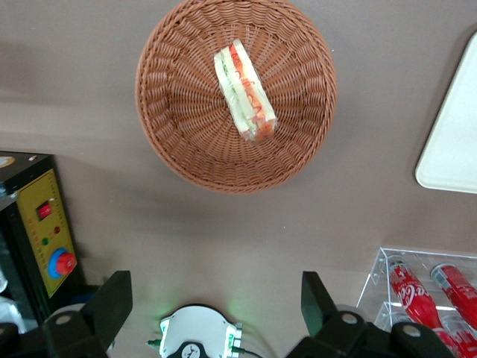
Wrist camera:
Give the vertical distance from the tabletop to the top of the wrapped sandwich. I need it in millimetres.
133
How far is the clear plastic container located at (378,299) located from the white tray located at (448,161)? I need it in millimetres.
344
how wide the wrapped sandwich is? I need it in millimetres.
50
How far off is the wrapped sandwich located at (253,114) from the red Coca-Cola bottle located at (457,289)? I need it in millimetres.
530
